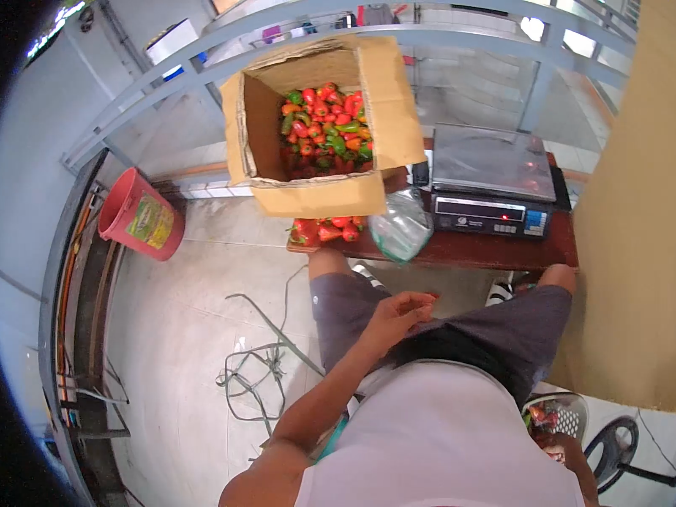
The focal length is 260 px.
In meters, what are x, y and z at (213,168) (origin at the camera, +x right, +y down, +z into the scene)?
(-0.848, -0.536, 1.521)

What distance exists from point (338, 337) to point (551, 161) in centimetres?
90.6

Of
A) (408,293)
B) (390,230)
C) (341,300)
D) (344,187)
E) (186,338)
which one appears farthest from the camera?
(186,338)

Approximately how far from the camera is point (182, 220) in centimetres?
160.8

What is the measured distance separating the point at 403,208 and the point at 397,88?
12.40 inches

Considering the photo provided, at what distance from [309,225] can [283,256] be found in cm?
58.6

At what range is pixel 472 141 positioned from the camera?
23.94 inches

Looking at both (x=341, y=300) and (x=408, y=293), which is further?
(x=341, y=300)

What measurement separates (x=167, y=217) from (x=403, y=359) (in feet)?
5.319

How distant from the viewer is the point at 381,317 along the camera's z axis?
41.4cm

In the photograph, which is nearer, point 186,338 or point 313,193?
point 313,193

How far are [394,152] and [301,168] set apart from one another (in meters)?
0.330

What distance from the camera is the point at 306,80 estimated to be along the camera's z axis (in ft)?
2.128

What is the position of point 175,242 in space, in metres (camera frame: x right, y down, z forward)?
(-1.157, -0.057, 1.572)

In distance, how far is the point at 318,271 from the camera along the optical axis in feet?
2.067

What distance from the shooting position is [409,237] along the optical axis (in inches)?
24.87

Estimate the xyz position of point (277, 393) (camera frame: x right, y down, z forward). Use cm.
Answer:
(-29.7, 63.1, 104.1)

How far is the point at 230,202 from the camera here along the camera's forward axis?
1528 mm

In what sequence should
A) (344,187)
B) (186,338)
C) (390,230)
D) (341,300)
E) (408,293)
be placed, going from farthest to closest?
(186,338)
(390,230)
(341,300)
(344,187)
(408,293)

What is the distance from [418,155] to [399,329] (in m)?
0.328

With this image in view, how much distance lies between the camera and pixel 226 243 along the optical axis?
4.734ft

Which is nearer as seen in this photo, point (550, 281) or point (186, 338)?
point (550, 281)

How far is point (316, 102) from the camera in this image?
0.726 m
